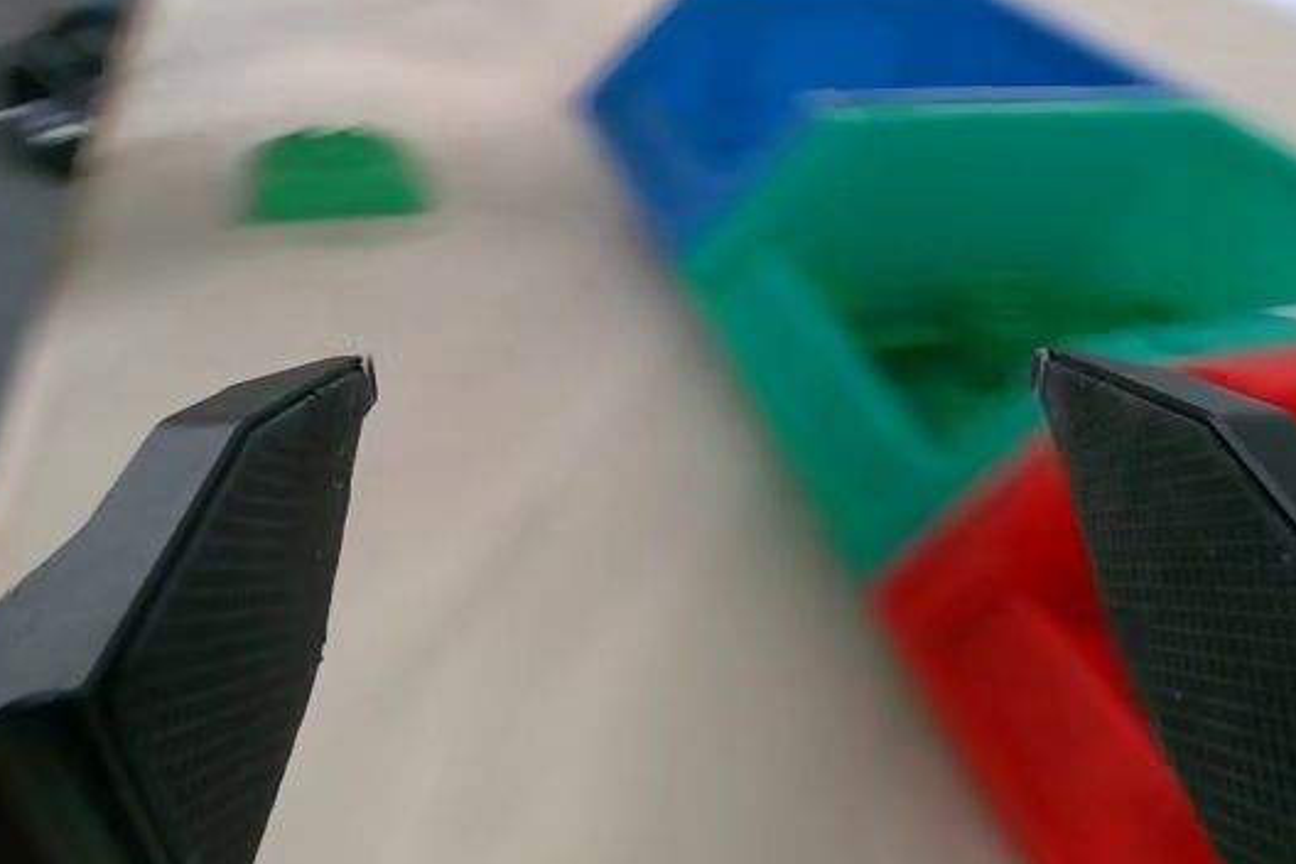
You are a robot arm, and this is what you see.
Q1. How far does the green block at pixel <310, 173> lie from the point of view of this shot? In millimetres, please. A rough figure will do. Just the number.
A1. 324

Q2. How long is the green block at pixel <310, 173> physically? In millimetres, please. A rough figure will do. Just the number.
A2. 54

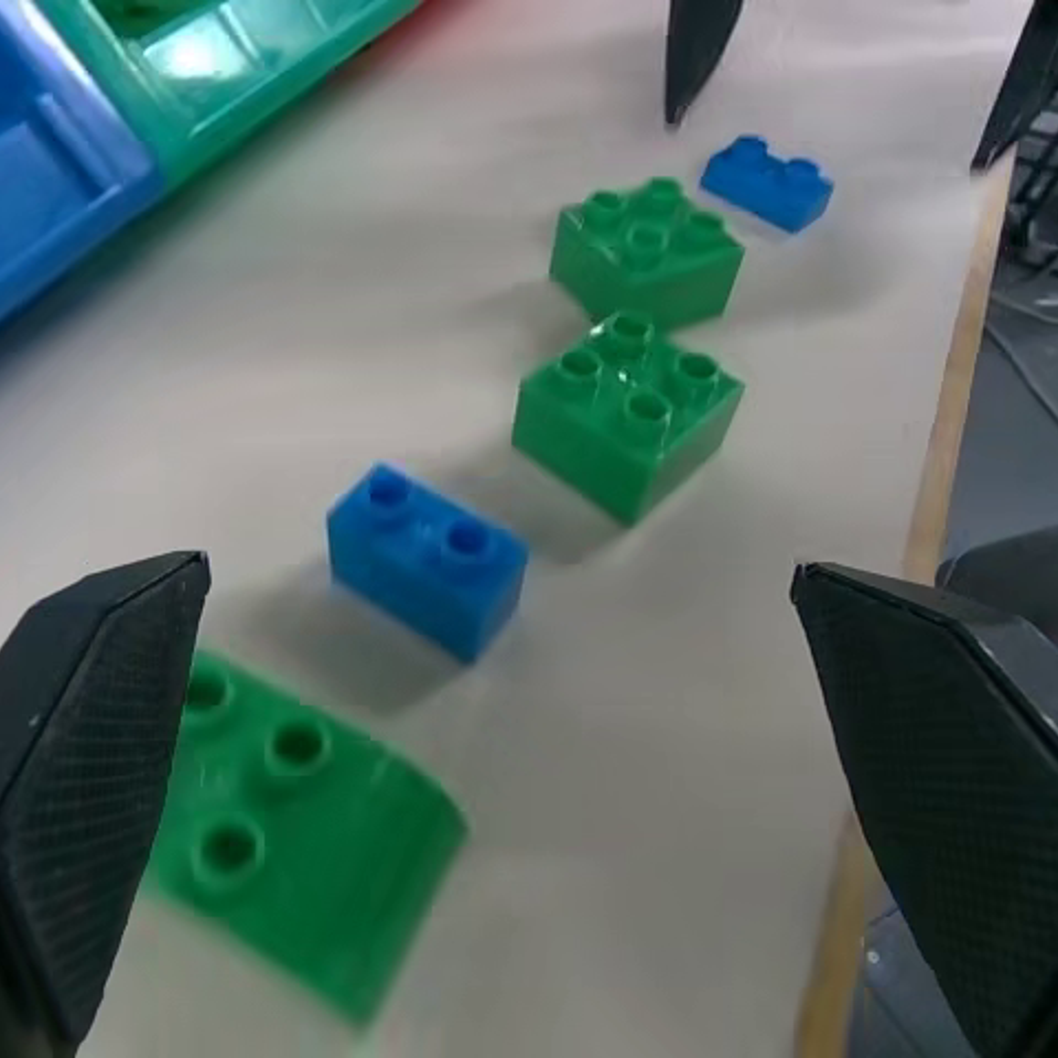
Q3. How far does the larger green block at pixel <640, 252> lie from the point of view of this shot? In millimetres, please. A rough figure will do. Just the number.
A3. 197

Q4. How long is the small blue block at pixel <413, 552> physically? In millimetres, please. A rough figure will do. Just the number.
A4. 35

